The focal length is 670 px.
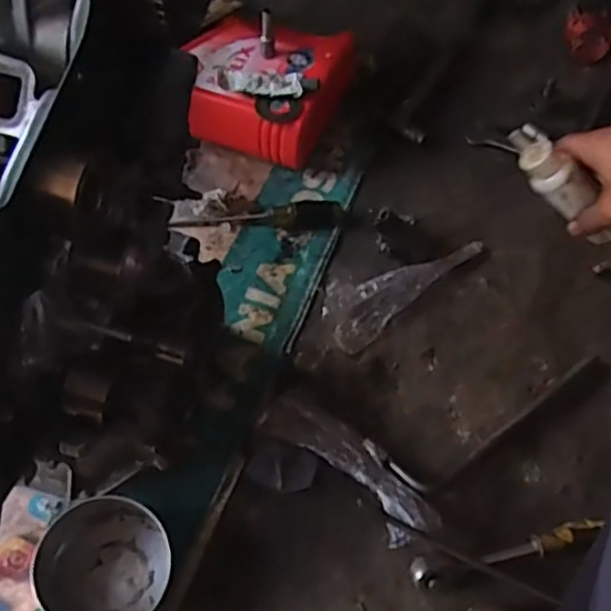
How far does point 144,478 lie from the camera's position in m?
0.779

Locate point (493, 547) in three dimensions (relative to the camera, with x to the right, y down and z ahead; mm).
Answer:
(221, 286, 791)

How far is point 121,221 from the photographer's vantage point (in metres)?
0.570

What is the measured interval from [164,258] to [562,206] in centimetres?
39.3

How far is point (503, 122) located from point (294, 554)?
0.762 metres

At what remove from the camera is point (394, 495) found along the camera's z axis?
30.82 inches

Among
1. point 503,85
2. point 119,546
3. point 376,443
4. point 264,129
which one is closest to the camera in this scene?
point 119,546

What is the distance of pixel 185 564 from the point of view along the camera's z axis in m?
0.740

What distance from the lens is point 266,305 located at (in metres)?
0.918

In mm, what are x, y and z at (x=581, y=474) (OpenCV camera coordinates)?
(339, 208, 834)

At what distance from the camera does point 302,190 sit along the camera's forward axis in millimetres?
1021

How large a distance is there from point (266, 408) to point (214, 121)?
449 mm

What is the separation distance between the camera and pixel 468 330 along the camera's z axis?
92.0cm

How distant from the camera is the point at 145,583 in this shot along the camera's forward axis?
0.727m

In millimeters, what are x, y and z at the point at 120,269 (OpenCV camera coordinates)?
(-135, -26, 485)

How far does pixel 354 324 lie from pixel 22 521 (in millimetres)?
480

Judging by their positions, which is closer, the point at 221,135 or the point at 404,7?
the point at 221,135

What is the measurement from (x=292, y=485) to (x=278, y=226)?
1.242ft

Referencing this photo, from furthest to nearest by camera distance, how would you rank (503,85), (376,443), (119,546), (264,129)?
1. (503,85)
2. (264,129)
3. (376,443)
4. (119,546)

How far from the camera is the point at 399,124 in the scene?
105.5 centimetres

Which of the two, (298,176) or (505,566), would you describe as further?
(298,176)

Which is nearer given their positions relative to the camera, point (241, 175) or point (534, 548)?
point (534, 548)

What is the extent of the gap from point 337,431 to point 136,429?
0.252 m
